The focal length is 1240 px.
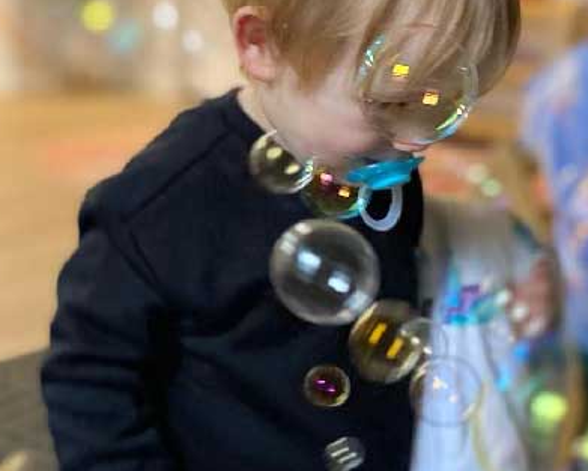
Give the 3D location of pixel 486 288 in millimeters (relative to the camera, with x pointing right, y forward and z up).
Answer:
(136, 870, -37)

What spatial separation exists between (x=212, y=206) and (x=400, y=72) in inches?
5.7

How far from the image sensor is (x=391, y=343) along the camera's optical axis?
2.57ft

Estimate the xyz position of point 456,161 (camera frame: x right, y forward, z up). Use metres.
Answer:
(0.22, 1.65, 0.10)

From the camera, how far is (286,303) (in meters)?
0.75

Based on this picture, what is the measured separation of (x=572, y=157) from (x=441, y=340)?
0.88 m

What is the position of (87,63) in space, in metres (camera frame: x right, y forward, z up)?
(-0.79, 4.79, 0.66)

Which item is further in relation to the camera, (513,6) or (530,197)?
(530,197)

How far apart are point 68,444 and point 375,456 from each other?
0.20m

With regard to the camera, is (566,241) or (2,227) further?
(2,227)

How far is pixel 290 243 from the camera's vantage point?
2.44ft

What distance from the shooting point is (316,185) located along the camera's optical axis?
75cm

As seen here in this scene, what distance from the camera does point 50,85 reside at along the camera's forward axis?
4.76m

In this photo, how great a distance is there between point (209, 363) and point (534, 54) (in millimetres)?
2023

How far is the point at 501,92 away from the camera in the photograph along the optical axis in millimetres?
2572

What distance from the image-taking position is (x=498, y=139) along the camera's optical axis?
6.95 feet

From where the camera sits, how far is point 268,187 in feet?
2.49

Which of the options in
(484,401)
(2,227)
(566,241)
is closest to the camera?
(484,401)

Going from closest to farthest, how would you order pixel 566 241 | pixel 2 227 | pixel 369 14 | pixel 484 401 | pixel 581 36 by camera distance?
pixel 369 14 < pixel 484 401 < pixel 566 241 < pixel 581 36 < pixel 2 227

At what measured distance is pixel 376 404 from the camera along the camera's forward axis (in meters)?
0.81

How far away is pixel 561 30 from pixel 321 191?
2.03 metres

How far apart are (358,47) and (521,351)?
13.6 inches

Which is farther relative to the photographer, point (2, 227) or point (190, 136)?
point (2, 227)
